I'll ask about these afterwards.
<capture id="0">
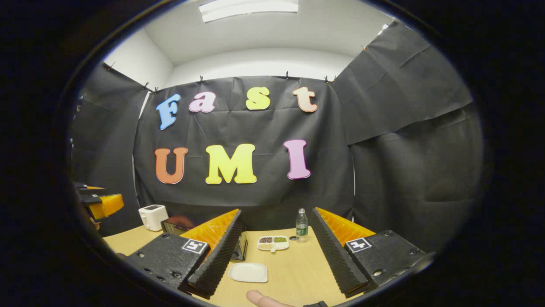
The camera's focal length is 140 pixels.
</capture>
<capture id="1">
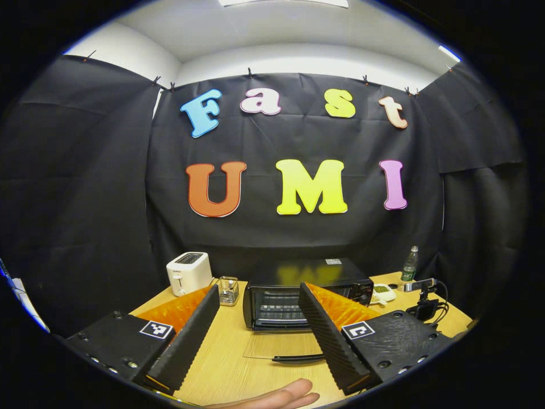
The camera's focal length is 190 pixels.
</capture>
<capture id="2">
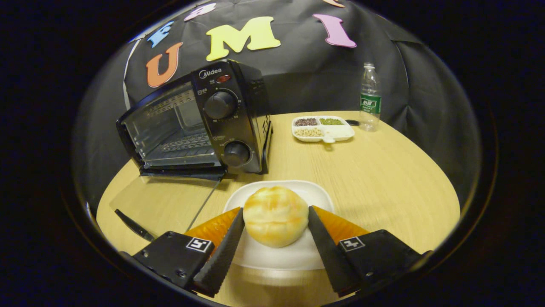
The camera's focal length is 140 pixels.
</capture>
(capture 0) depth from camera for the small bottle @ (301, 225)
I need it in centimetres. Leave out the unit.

59.3

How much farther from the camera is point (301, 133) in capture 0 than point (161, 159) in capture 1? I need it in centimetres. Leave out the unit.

28.2

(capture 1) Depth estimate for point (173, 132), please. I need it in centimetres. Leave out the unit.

81.6

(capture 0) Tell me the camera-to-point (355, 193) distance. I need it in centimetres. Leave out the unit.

90.9

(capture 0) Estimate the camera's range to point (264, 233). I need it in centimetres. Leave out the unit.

74.3

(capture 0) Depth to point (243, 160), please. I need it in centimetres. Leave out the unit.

97.7

